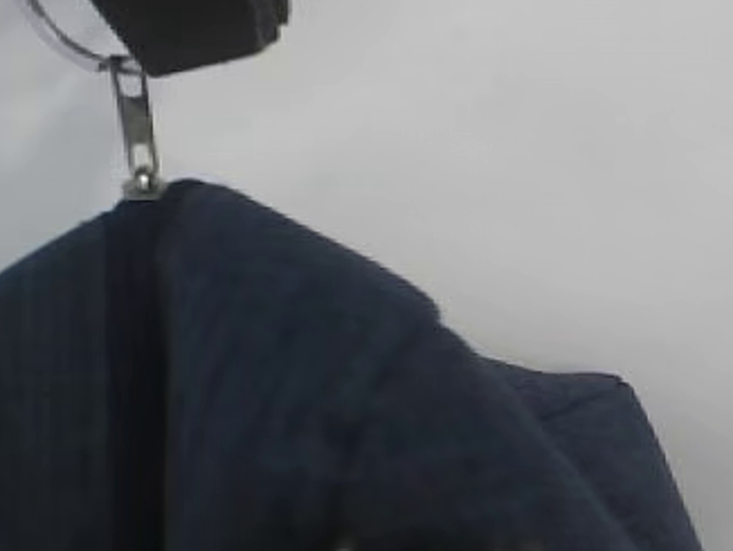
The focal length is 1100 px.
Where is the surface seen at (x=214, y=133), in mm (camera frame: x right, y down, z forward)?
(-41, -38, 302)

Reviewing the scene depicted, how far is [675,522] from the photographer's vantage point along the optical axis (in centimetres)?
23.0

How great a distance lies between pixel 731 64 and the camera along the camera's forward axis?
0.253 metres

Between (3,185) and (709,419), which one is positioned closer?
(709,419)

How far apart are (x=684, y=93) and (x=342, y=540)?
0.585ft

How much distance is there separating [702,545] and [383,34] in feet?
0.489

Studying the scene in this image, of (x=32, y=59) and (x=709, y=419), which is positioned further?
(x=32, y=59)

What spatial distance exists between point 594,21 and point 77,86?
14.7 centimetres

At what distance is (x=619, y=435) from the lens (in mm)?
237

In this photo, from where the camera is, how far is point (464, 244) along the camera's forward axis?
10.54 inches

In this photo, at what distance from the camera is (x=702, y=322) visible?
24.2 cm

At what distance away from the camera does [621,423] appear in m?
0.239

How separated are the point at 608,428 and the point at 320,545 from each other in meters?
0.141

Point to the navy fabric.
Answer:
[16, 502]

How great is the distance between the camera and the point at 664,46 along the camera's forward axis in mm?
260

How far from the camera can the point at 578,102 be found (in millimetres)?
265

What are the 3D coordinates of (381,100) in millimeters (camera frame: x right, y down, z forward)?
(4, -45, 285)
